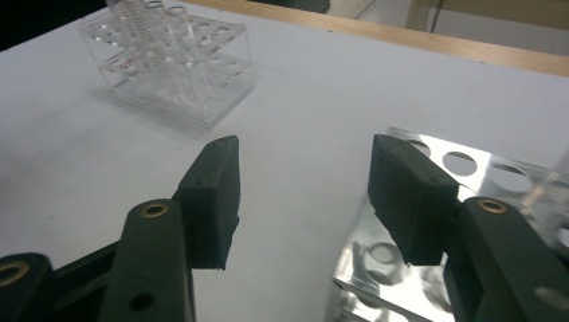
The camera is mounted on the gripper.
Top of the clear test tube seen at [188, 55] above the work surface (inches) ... 4.1
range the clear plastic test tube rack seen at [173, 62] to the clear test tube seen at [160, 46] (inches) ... 0.8
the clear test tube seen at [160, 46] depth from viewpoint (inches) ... 10.2
